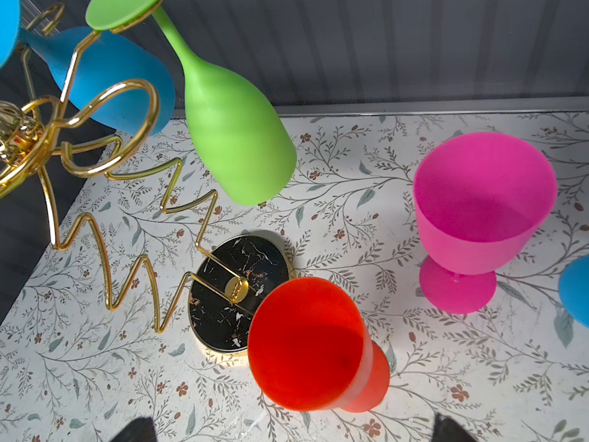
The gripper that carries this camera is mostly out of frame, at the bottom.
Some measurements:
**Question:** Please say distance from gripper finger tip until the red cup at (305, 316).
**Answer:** About 17.6 centimetres.

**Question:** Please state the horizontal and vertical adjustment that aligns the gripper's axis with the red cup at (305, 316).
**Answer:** Right: 1.3 centimetres, down: 7.9 centimetres.

